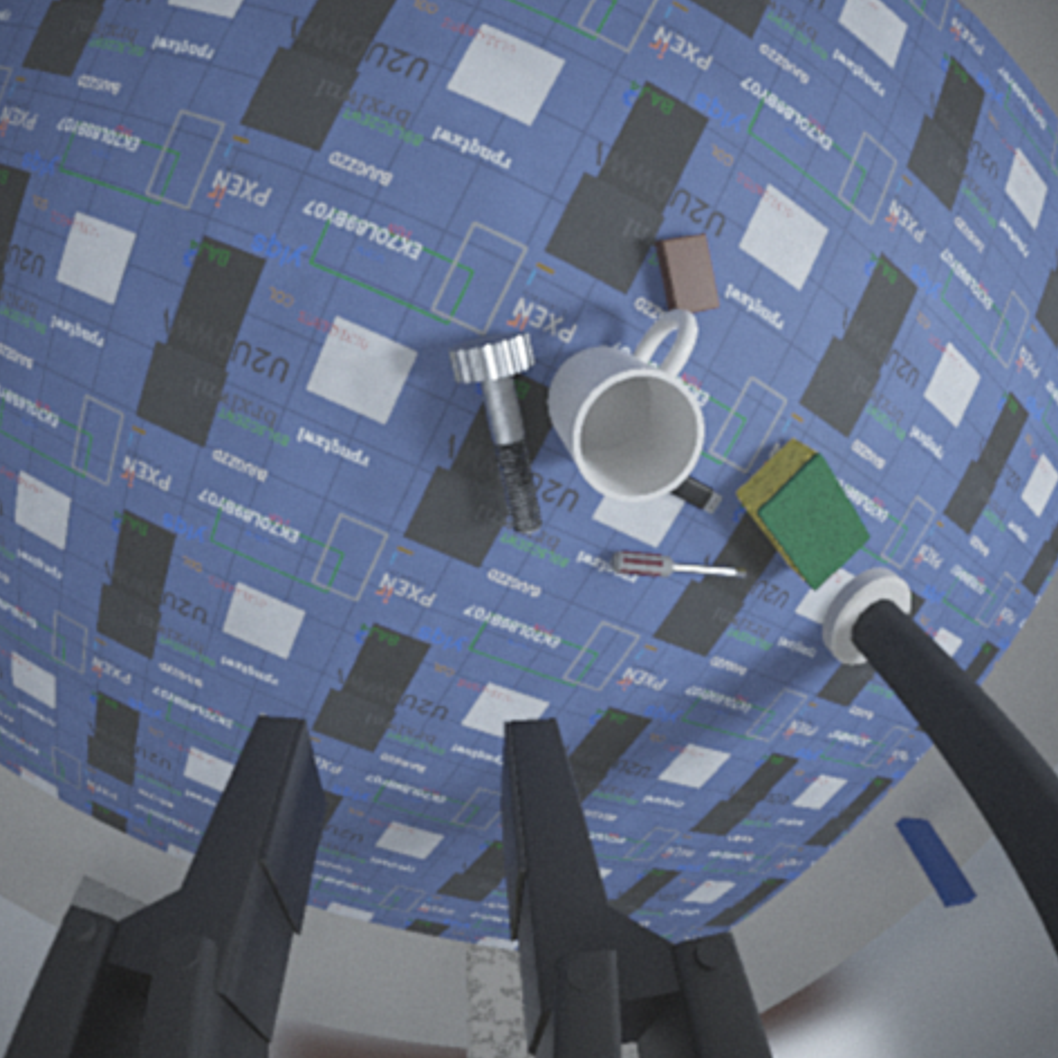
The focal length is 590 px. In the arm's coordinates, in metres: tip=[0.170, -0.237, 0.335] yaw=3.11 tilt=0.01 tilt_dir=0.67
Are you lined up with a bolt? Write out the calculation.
Bolt: at (503, 415)
Spot straight below the gripper: (443, 404)
Gap right in the picture ≈ 0.034 m
Gap up in the picture ≈ 0.001 m
Picture right, in the arm's axes = (cos(yaw), sin(yaw)) = (cos(3.11), sin(3.11)) = (-1.000, 0.032)
Picture up, in the arm's axes = (-sin(yaw), cos(yaw)) = (-0.032, -1.000)
Move = gap right × picture right + gap up × picture up = 0.034 × (-1.000, 0.032) + 0.001 × (-0.032, -1.000) = (-0.034, 0.000) m
Goal = tip + move = (0.170, -0.237) + (-0.034, 0.000) = (0.136, -0.237) m
Length of the move = √((-0.034)² + 0.000²) = 0.034 m
Lined up (within 0.02 m)? 0.034 ≥ 0.02, so no
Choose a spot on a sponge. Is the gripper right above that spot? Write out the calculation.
Sponge: at (805, 512)
Spot straight below the gripper: (443, 404)
Gap right in the picture ≈ 0.243 m
Gap up in the picture ≈ -0.061 m
Picture right, in the arm's axes = (cos(yaw), sin(yaw)) = (cos(3.11), sin(3.11)) = (-1.000, 0.032)
Picture up, in the arm's axes = (-sin(yaw), cos(yaw)) = (-0.032, -1.000)
Move = gap right × picture right + gap up × picture up = 0.243 × (-1.000, 0.032) + (-0.061) × (-0.032, -1.000) = (-0.241, 0.069) m
Goal = tip + move = (0.170, -0.237) + (-0.241, 0.069) = (-0.071, -0.168) m
Length of the move = √((-0.241)² + 0.069²) = 0.251 m
Lined up (within 0.02 m)? 0.251 ≥ 0.02, so no
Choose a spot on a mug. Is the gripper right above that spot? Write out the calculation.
Mug: at (630, 413)
Spot straight below the gripper: (443, 404)
Gap right in the picture ≈ 0.119 m
Gap up in the picture ≈ -0.004 m
Picture right, in the arm's axes = (cos(yaw), sin(yaw)) = (cos(3.11), sin(3.11)) = (-1.000, 0.032)
Picture up, in the arm's axes = (-sin(yaw), cos(yaw)) = (-0.032, -1.000)
Move = gap right × picture right + gap up × picture up = 0.119 × (-1.000, 0.032) + (-0.004) × (-0.032, -1.000) = (-0.119, 0.008) m
Goal = tip + move = (0.170, -0.237) + (-0.119, 0.008) = (0.051, -0.229) m
Length of the move = √((-0.119)² + 0.008²) = 0.119 m
Lined up (within 0.02 m)? 0.119 ≥ 0.02, so no
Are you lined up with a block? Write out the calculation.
Block: at (687, 274)
Spot straight below the gripper: (443, 404)
Gap right in the picture ≈ 0.146 m
Gap up in the picture ≈ 0.086 m
Picture right, in the arm's axes = (cos(yaw), sin(yaw)) = (cos(3.11), sin(3.11)) = (-1.000, 0.032)
Picture up, in the arm's axes = (-sin(yaw), cos(yaw)) = (-0.032, -1.000)
Move = gap right × picture right + gap up × picture up = 0.146 × (-1.000, 0.032) + 0.086 × (-0.032, -1.000) = (-0.149, -0.081) m
Goal = tip + move = (0.170, -0.237) + (-0.149, -0.081) = (0.021, -0.318) m
Length of the move = √((-0.149)² + (-0.081)²) = 0.170 m
Lined up (within 0.02 m)? 0.170 ≥ 0.02, so no
